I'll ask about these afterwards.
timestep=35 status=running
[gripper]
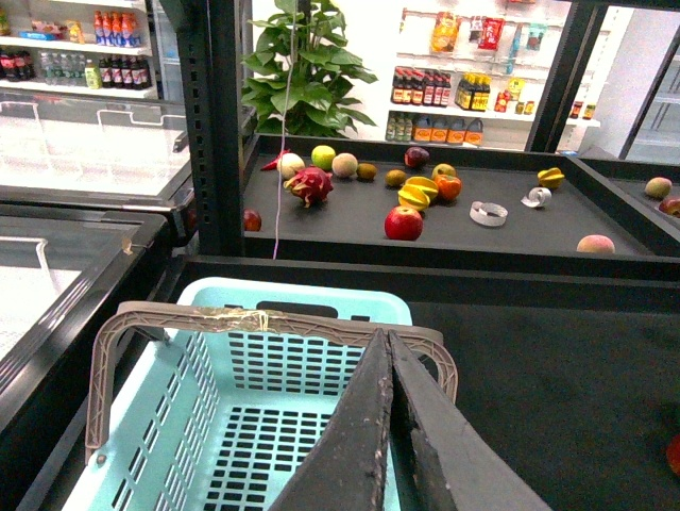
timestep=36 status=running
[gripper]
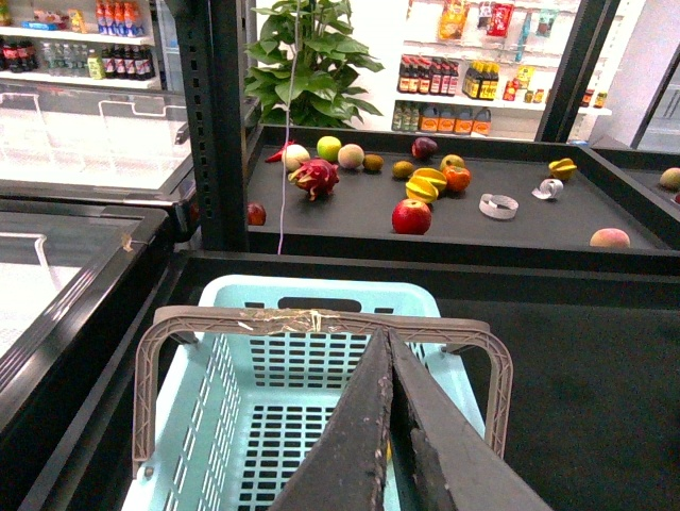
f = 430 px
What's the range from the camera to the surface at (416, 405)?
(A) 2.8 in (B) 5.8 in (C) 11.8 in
(A)
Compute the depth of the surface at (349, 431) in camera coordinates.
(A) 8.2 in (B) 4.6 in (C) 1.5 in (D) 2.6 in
(D)
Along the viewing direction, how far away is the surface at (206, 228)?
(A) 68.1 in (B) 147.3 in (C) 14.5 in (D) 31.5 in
(D)
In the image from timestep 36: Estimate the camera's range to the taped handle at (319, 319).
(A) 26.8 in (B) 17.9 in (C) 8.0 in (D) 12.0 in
(D)
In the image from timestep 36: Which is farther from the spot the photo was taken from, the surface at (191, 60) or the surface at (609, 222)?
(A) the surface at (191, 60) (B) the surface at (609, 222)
(B)
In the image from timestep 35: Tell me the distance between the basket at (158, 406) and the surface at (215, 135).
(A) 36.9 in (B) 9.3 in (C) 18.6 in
(C)
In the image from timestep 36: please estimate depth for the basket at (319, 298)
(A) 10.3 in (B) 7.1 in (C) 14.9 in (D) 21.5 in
(D)
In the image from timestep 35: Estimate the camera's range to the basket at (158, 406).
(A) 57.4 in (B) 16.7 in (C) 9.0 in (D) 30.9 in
(B)
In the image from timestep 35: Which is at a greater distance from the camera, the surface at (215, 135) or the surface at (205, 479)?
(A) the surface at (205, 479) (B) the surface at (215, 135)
(B)
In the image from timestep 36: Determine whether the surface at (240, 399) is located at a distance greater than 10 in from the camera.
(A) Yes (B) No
(A)
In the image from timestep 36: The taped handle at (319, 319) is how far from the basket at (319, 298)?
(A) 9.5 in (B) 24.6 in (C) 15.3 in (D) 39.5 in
(A)
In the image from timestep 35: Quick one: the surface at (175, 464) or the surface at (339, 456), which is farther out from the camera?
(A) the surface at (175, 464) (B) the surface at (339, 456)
(A)
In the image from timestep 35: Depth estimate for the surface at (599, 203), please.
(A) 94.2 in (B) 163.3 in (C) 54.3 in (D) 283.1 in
(C)
